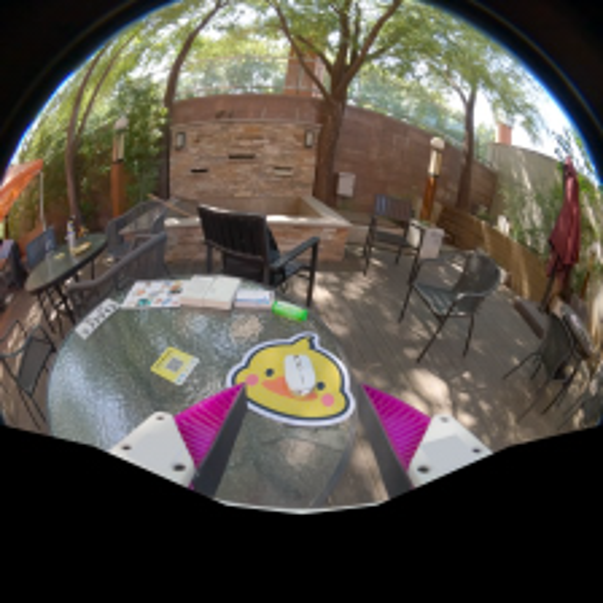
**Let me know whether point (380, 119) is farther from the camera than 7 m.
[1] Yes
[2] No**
[2]

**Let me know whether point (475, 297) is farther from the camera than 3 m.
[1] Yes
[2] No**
[2]

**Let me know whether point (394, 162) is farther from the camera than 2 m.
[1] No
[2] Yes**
[2]

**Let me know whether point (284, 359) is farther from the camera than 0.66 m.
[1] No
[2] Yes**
[1]

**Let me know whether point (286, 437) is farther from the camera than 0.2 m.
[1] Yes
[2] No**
[1]

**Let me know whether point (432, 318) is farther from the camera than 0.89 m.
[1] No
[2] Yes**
[2]

